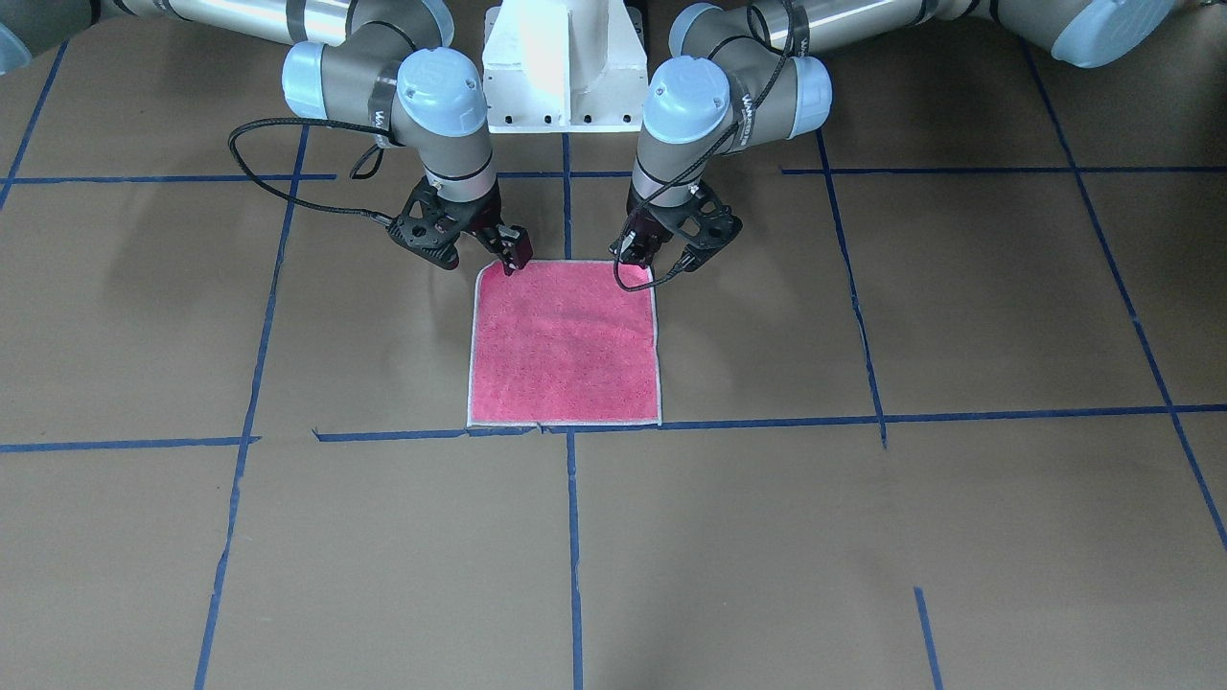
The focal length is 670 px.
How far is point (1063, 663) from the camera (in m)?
0.750
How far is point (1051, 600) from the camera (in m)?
0.774
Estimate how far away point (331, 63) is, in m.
0.619
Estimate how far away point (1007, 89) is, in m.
1.112
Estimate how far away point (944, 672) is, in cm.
73.4
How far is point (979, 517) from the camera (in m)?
0.811
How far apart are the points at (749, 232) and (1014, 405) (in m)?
0.422
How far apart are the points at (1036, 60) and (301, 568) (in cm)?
135.6
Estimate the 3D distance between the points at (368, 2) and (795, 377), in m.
0.665
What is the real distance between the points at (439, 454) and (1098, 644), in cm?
79.2
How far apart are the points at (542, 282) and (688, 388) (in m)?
0.248
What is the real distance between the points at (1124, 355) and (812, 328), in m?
0.433
